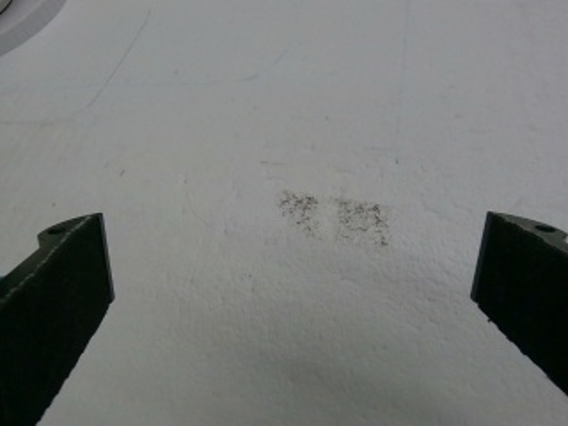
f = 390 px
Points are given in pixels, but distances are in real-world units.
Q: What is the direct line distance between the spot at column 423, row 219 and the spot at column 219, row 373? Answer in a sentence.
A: The straight-line distance between the spot at column 423, row 219 and the spot at column 219, row 373 is 106 mm.
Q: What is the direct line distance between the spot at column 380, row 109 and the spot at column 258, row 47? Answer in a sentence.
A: The straight-line distance between the spot at column 380, row 109 and the spot at column 258, row 47 is 101 mm.
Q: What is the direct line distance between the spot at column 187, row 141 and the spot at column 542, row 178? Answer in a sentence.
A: The straight-line distance between the spot at column 187, row 141 and the spot at column 542, row 178 is 175 mm.
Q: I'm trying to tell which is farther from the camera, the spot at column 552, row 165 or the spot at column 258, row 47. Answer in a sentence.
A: Of the spot at column 552, row 165 and the spot at column 258, row 47, the one with the larger depth is the spot at column 258, row 47.
